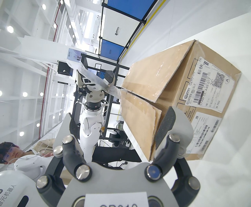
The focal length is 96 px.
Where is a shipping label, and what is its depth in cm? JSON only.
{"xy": [209, 80], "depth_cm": 16.7}
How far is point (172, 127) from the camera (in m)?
0.076
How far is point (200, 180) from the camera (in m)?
0.218
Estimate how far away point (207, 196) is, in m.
0.191
